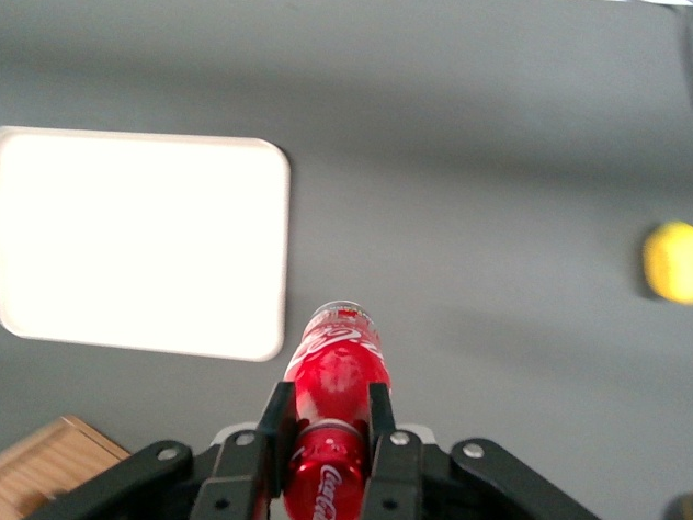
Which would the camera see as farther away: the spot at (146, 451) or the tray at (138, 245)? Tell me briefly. It's the tray at (138, 245).
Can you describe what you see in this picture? Your black gripper is around a red Coca-Cola container above a grey surface, with a white rounded rectangular object on the left, a wooden item at the lower left and a small yellow object at the right edge.
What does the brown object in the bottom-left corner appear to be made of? Light-coloured wood
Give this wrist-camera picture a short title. Gripper Holding a Coca-Cola
